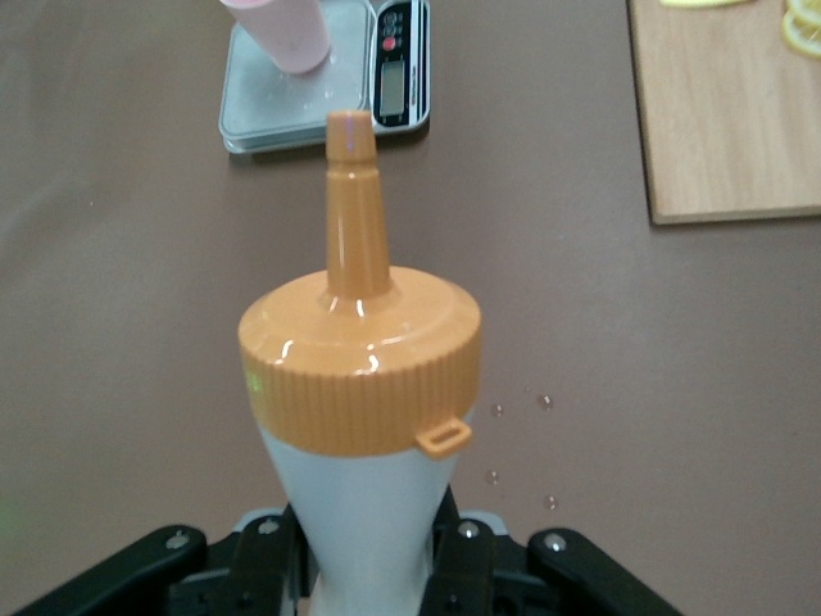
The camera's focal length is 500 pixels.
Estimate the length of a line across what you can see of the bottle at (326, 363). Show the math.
True span ≈ 4.4 cm
Edge pixels: (244, 363), (479, 363)
Span in the image = 479 - 244 = 235 px
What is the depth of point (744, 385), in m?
0.34
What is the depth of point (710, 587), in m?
0.31
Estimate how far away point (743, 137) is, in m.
0.37
